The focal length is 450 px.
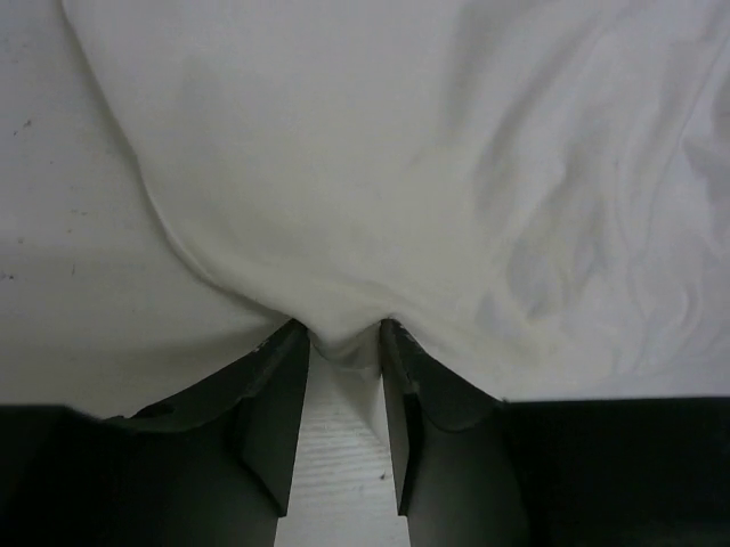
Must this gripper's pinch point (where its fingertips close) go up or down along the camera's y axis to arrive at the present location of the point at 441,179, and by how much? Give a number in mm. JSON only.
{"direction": "up", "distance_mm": 53}

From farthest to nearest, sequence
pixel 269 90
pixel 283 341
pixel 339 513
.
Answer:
pixel 339 513 > pixel 269 90 > pixel 283 341

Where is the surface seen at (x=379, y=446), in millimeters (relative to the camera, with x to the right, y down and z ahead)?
(9, 64, 170)

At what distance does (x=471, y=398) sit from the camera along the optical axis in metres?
0.081

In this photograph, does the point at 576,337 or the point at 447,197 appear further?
the point at 576,337

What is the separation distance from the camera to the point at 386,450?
0.562 ft

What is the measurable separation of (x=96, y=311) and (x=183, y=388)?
0.035m

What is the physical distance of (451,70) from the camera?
16.4cm

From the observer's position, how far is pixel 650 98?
0.603ft

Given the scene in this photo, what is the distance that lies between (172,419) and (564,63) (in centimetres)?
18.4

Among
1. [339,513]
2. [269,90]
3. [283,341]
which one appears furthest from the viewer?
[339,513]

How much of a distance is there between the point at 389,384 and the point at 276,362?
0.116ft

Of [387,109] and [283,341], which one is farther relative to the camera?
[387,109]

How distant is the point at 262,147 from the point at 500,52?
9.8cm

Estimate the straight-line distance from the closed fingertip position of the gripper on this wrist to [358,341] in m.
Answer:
0.010

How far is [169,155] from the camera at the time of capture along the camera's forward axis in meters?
0.135

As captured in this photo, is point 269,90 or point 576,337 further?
point 576,337

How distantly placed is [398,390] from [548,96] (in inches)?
5.40

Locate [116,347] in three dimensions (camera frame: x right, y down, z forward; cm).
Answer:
(-7.3, 2.0, 13.4)

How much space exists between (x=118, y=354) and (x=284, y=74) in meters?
0.104

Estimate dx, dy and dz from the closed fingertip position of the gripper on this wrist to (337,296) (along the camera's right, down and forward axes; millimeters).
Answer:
(-2, -11, 4)

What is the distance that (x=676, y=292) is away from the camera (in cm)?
20.2

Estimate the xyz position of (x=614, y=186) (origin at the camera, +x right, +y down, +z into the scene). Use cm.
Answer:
(10.7, -3.9, 18.3)

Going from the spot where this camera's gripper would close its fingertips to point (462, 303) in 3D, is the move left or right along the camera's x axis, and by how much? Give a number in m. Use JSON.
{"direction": "right", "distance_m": 0.045}

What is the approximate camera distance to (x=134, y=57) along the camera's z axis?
13.0 cm

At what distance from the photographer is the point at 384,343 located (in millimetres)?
135

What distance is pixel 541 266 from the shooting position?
0.176 meters
